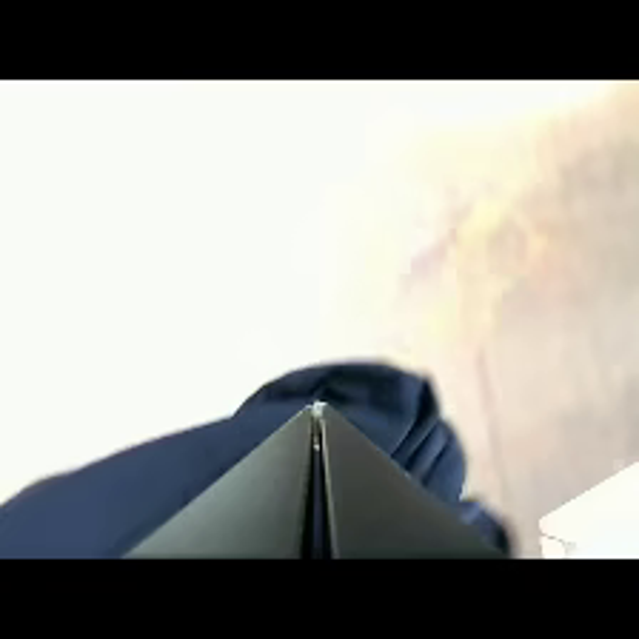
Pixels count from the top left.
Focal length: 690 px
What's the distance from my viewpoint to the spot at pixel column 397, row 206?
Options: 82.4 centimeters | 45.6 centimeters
45.6 centimeters

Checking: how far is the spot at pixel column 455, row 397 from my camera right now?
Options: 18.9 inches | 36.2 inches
18.9 inches

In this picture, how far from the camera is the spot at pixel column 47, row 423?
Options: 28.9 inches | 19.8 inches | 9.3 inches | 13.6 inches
13.6 inches

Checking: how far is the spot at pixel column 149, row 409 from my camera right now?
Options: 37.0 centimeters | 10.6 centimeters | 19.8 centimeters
37.0 centimeters

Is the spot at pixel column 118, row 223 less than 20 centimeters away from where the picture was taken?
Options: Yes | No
No

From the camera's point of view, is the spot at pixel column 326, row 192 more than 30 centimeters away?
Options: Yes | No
Yes

